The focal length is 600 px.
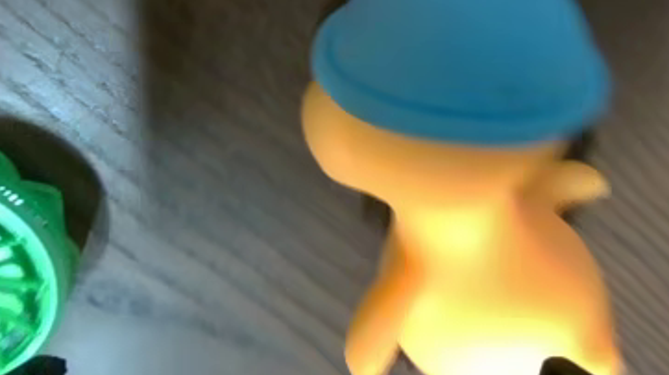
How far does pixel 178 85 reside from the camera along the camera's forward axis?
0.14m

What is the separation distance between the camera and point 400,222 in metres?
0.13

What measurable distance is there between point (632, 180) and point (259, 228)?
0.11 metres

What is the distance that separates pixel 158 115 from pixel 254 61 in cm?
2.6

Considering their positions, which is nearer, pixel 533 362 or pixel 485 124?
pixel 485 124

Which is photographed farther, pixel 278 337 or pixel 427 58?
pixel 278 337

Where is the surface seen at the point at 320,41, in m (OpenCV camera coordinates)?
(-0.003, -0.029, 0.120)

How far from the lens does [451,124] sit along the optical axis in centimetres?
10.6

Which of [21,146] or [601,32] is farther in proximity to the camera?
[601,32]

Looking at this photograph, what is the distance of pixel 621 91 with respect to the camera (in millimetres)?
164

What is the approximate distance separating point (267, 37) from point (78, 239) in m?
0.07

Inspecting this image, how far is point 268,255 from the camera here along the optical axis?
0.16m

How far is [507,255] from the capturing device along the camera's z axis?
128 mm

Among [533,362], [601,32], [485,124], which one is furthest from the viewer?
[601,32]

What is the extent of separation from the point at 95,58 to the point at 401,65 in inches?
2.79

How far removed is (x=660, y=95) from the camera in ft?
0.55

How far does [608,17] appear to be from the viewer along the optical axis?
15.6 cm

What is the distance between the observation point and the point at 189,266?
0.513 feet

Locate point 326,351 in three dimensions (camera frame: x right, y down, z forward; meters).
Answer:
(-0.003, 0.048, 0.175)

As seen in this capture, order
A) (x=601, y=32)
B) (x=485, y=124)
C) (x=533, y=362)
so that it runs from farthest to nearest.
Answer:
(x=601, y=32), (x=533, y=362), (x=485, y=124)

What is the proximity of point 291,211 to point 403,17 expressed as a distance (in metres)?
0.06

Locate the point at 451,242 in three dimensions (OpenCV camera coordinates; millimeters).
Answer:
(24, 11, 125)

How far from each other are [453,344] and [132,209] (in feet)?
0.27
